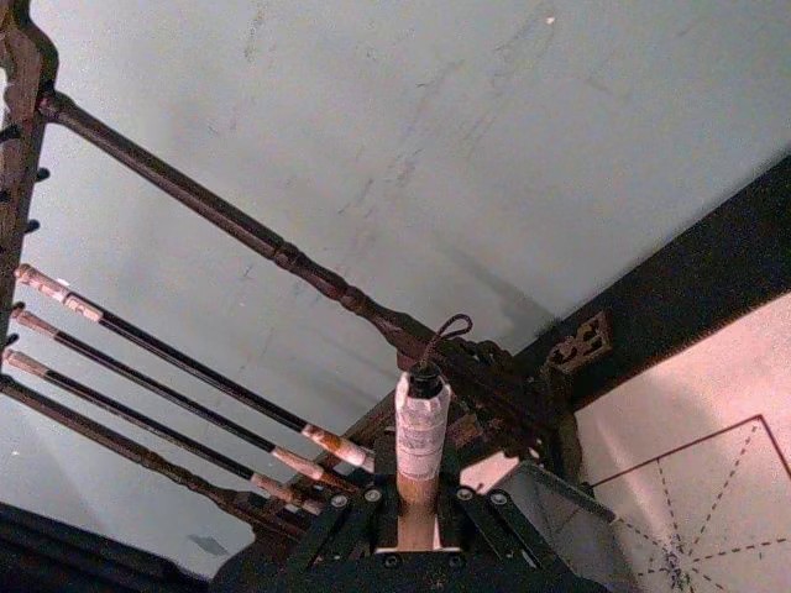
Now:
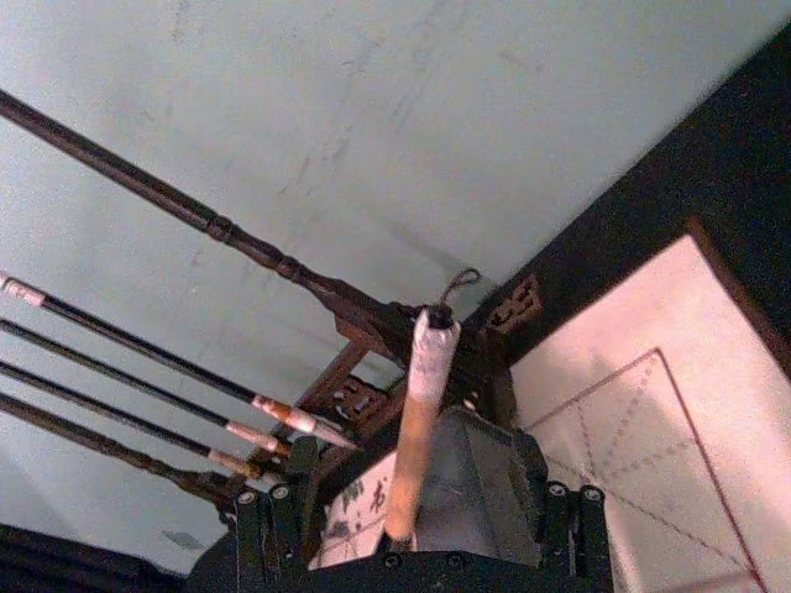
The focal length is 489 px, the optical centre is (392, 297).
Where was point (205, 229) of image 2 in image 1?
[271, 256]
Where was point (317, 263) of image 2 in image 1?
[370, 285]
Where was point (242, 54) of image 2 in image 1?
[313, 73]
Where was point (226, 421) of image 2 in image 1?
[273, 447]
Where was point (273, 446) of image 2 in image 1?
[319, 475]
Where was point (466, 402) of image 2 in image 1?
[531, 450]
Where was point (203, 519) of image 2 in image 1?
[233, 530]
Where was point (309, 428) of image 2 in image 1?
[358, 461]
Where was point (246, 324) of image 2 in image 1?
[292, 341]
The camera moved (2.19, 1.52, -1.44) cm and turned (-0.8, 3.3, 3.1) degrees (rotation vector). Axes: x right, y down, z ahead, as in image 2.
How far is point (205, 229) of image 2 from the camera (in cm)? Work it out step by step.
Match in image 1: (271, 256)
Lens distortion: small
Corrected for the turn = (271, 256) rotated by (0.8, -3.3, -3.1) degrees = (238, 256)
Shift in x = 238 - 205 = 33 px
Pixels from centre = 238 - 392 = -154 px
Depth = (focal length * move right - pixels from centre * move ahead) / shift = (489 * 2.19 - (-154) * (-1.44)) / 33 = (1070.91 - 221.76) / 33 = 849.15 / 33 = 25.7 cm
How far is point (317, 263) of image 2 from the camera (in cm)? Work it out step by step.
Match in image 1: (370, 285)
Lens distortion: small
Corrected for the turn = (370, 285) rotated by (0.8, -3.3, -3.1) degrees = (341, 280)
Shift in x = 341 - 317 = 24 px
Pixels from centre = 341 - 392 = -51 px
Depth = (focal length * move right - pixels from centre * move ahead) / shift = (489 * 2.19 - (-51) * (-1.44)) / 24 = (1070.91 - 73.44) / 24 = 997.47 / 24 = 41.6 cm
